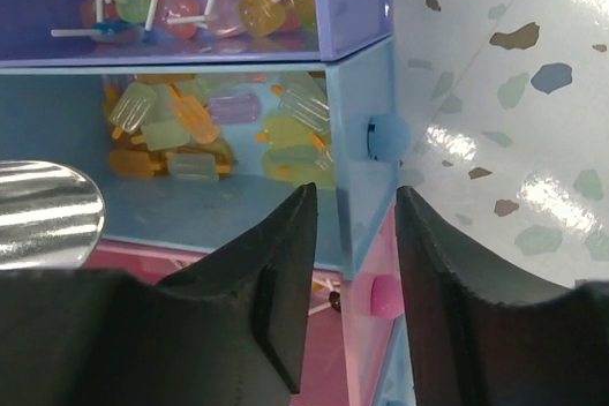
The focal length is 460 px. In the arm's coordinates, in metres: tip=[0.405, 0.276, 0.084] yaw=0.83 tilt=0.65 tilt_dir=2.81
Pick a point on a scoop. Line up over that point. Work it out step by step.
Scoop: pixel (43, 211)
Going straight down, the gripper lands at: (354, 195)
Error right in the image ≈ -0.107 m
Error up in the image ≈ -0.009 m
Image right, in the arm's axes = (cos(yaw), sin(yaw)) = (cos(0.83), sin(0.83)) = (0.675, 0.738)
Image up, in the arm's axes = (-sin(yaw), cos(yaw)) = (-0.738, 0.675)
Move = error right × image right + error up × image up = -0.107 × (0.675, 0.738) + (-0.009) × (-0.738, 0.675) = (-0.066, -0.085) m
New position = tip + move = (0.405, 0.276) + (-0.066, -0.085) = (0.339, 0.191) m
Distance to move = √((-0.066)² + (-0.085)²) = 0.108 m
Already lined up (within 0.02 m)? 0.108 ≥ 0.02, so no
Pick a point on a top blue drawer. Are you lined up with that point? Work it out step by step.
Top blue drawer: pixel (30, 0)
Going straight down, the gripper lands at: (354, 195)
Error right in the image ≈ -0.166 m
Error up in the image ≈ 0.062 m
Image right, in the arm's axes = (cos(yaw), sin(yaw)) = (cos(0.83), sin(0.83)) = (0.675, 0.738)
Image up, in the arm's axes = (-sin(yaw), cos(yaw)) = (-0.738, 0.675)
Move = error right × image right + error up × image up = -0.166 × (0.675, 0.738) + 0.062 × (-0.738, 0.675) = (-0.158, -0.081) m
New position = tip + move = (0.405, 0.276) + (-0.158, -0.081) = (0.247, 0.195) m
Distance to move = √((-0.158)² + (-0.081)²) = 0.178 m
Lined up (within 0.02 m)? 0.178 ≥ 0.02, so no
